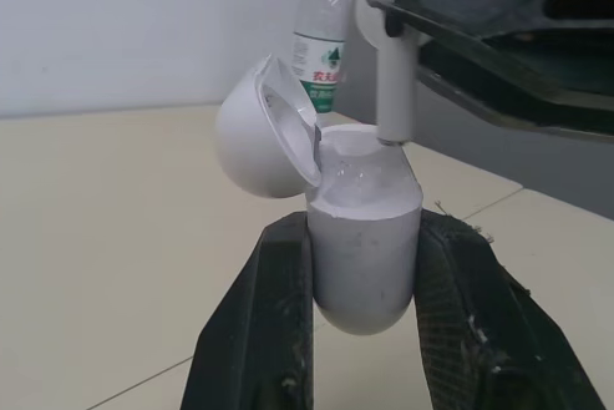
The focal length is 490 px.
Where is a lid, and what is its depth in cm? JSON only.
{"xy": [267, 131], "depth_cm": 7.4}
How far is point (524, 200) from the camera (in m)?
0.56
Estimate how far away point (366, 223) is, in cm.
7.8
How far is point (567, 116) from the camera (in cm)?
7.0
